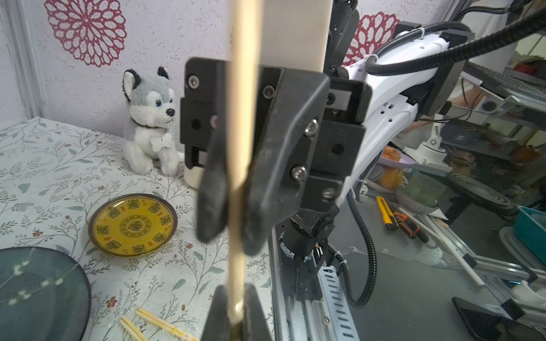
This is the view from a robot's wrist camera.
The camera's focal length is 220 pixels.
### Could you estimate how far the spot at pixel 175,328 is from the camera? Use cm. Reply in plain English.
In this image, the depth of the spot at pixel 175,328 is roughly 28.9 cm.

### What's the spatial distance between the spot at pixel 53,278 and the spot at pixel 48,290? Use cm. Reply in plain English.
The vector from the spot at pixel 53,278 to the spot at pixel 48,290 has a length of 1.5 cm.

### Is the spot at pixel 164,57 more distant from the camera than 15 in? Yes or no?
Yes.

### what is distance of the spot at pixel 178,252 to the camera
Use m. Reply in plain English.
The range from the camera to the spot at pixel 178,252 is 0.393 m.

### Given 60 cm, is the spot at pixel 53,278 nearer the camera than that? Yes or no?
Yes.

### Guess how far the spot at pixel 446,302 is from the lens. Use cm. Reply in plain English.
The estimated depth of the spot at pixel 446,302 from the camera is 51.2 cm.

